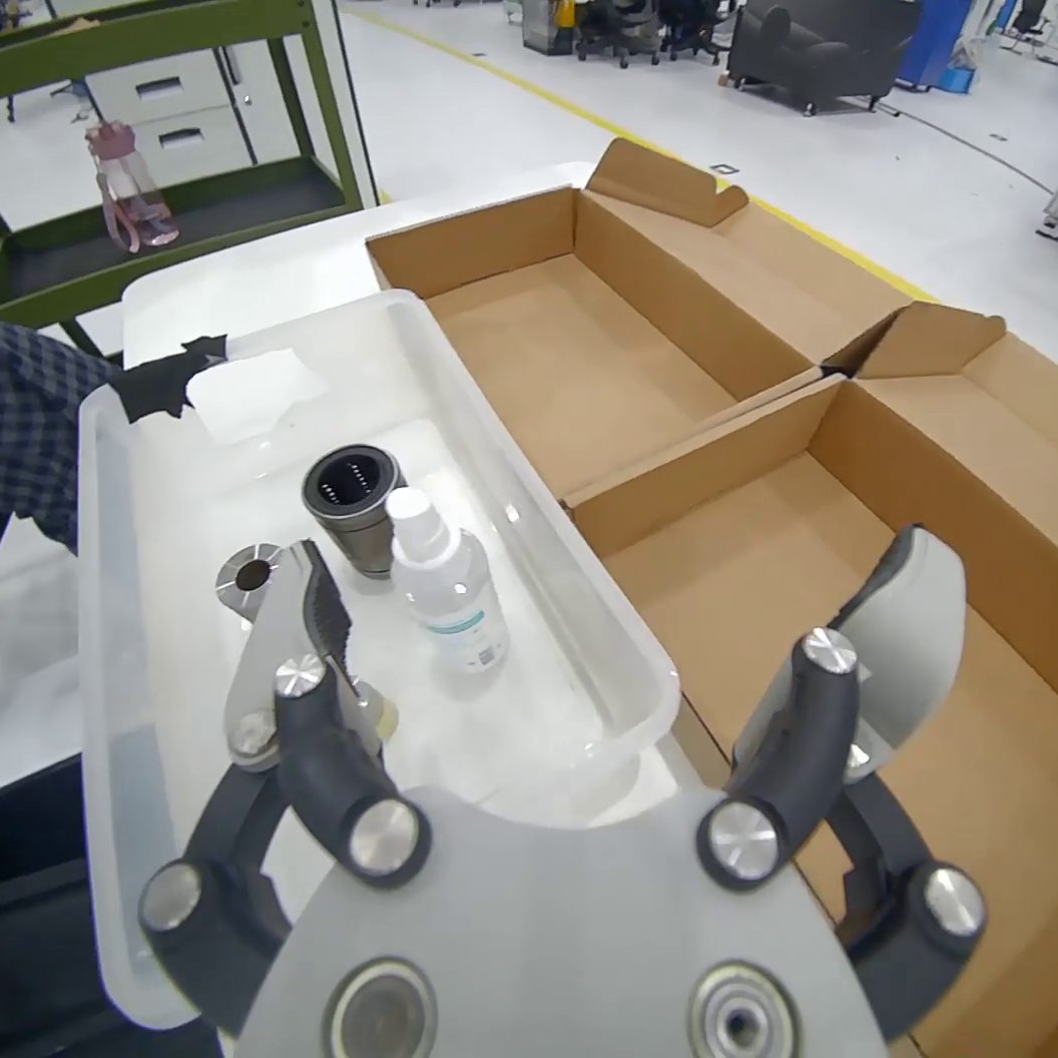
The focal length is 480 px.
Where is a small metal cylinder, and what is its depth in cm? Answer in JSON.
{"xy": [346, 486], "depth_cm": 27.8}
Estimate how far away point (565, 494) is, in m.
0.257
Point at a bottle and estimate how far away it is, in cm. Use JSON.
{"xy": [439, 563], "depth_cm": 18.1}
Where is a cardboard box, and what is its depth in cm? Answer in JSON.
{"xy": [617, 318], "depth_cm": 44.9}
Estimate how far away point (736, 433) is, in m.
0.286
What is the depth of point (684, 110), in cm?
280.4
